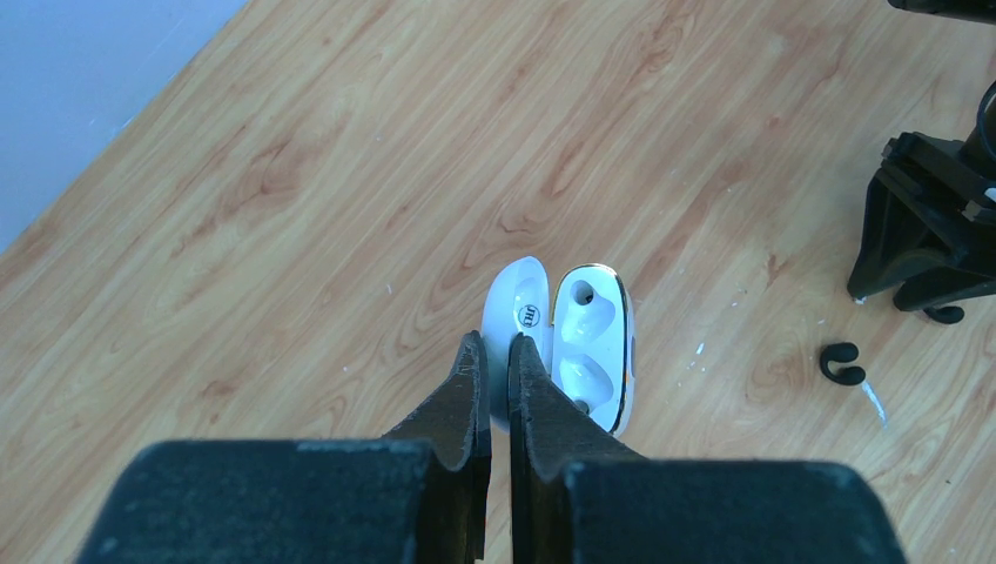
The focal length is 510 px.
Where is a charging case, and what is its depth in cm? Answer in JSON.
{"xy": [583, 331], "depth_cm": 15.3}
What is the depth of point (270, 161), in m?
0.413
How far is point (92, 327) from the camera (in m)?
0.395
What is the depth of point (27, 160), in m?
0.401
